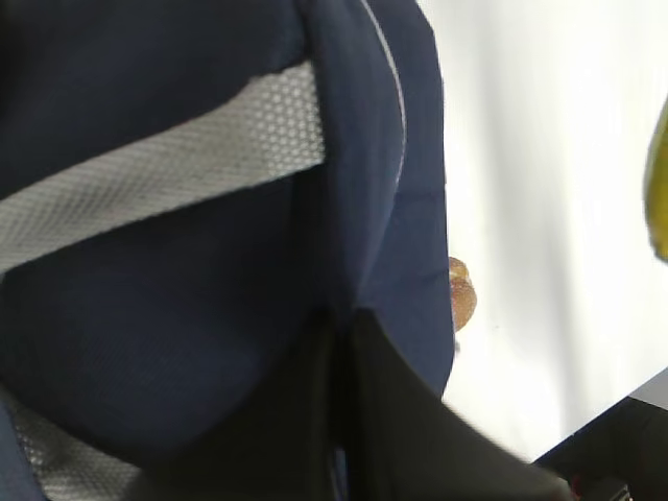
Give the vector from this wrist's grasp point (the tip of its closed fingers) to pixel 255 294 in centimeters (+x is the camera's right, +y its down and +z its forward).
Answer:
(-2.3, -1.5, 1.4)

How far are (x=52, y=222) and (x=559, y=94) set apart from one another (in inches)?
19.79

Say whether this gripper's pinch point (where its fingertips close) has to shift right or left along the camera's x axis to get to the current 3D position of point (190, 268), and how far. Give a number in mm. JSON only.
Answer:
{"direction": "left", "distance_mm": 38}

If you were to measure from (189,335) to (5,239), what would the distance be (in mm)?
46

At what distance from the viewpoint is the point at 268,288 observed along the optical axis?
5.29 inches

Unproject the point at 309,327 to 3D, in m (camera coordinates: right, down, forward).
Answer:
(-0.005, 0.019, 0.105)

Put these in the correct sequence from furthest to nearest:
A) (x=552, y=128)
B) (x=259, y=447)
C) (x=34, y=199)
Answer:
(x=552, y=128), (x=34, y=199), (x=259, y=447)

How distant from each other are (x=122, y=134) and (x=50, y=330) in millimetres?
48

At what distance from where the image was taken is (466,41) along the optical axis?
1.432 ft

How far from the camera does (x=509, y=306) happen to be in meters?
0.507

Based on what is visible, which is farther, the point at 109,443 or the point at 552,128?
the point at 552,128

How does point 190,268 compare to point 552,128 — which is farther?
point 552,128

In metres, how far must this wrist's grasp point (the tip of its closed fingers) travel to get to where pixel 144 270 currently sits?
0.054

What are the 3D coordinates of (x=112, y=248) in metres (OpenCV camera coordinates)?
(-0.053, 0.004, 0.122)

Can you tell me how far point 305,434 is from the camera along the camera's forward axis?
0.067 meters

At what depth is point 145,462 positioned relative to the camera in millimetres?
125

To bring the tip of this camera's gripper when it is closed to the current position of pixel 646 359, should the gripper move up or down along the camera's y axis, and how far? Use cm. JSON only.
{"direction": "down", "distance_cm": 12.2}

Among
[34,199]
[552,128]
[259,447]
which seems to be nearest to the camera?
[259,447]

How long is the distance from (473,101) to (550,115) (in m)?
0.102

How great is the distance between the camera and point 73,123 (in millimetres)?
113

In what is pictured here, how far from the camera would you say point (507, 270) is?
49.9 cm

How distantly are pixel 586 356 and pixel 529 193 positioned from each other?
206 millimetres

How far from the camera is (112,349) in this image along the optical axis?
0.122m

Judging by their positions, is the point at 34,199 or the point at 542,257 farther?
the point at 542,257

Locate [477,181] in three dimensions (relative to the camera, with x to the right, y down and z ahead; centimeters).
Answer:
(13.0, -4.7, 46.6)

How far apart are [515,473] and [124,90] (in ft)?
0.343

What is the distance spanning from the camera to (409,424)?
72 mm
